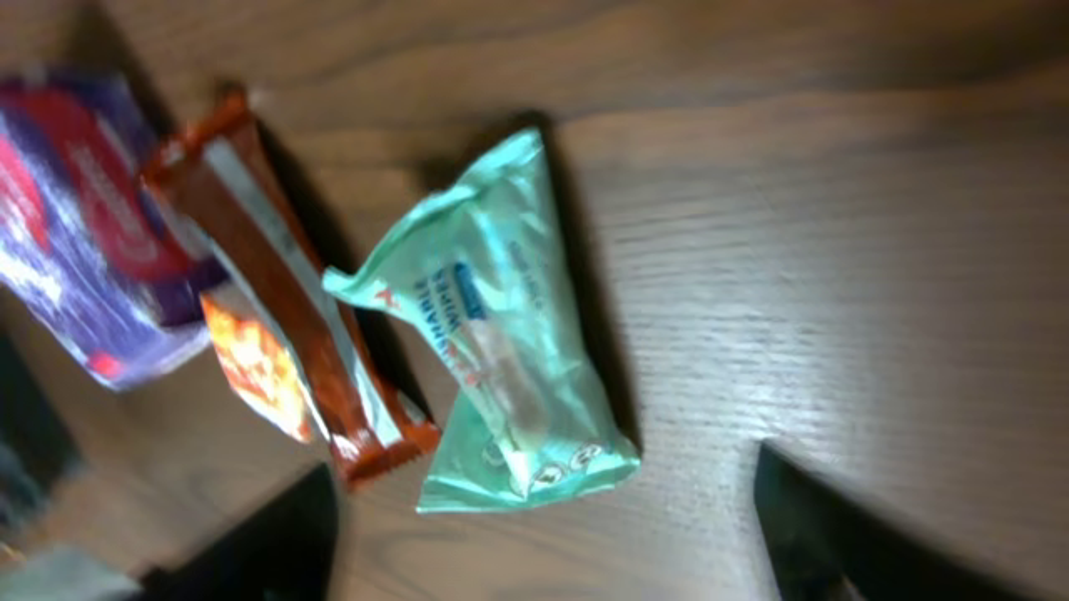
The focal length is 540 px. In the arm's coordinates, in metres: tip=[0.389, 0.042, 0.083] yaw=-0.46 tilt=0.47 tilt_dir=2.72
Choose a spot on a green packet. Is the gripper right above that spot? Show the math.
Green packet: at (461, 274)
Spot straight below the gripper: (668, 292)
Gap right in the image ~ -0.052 m
Gap up in the image ~ 0.010 m
Image right, in the arm's axes = (cos(yaw), sin(yaw)) = (cos(-0.46), sin(-0.46)) = (0.896, -0.444)
Image up, in the arm's axes = (-sin(yaw), cos(yaw)) = (0.444, 0.896)
Move = gap right * image right + gap up * image up = -0.052 * (0.896, -0.444) + 0.010 * (0.444, 0.896) = (-0.042, 0.032) m
Goal = tip + move = (0.389, 0.042) + (-0.042, 0.032) = (0.347, 0.074) m
Length of the move = sqrt((-0.042)**2 + 0.032**2) = 0.053 m
Lined up (within 0.02 m)? 0.053 >= 0.02, so no
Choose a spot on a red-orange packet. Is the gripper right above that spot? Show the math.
Red-orange packet: at (209, 177)
Spot straight below the gripper: (668, 292)
Gap right in the image ~ -0.175 m
Gap up in the image ~ 0.024 m
Image right, in the arm's axes = (cos(yaw), sin(yaw)) = (cos(-0.46), sin(-0.46)) = (0.896, -0.444)
Image up, in the arm's axes = (-sin(yaw), cos(yaw)) = (0.444, 0.896)
Move = gap right * image right + gap up * image up = -0.175 * (0.896, -0.444) + 0.024 * (0.444, 0.896) = (-0.146, 0.099) m
Goal = tip + move = (0.389, 0.042) + (-0.146, 0.099) = (0.243, 0.141) m
Length of the move = sqrt((-0.146)**2 + 0.099**2) = 0.176 m
Lined up (within 0.02 m)? 0.176 >= 0.02, so no
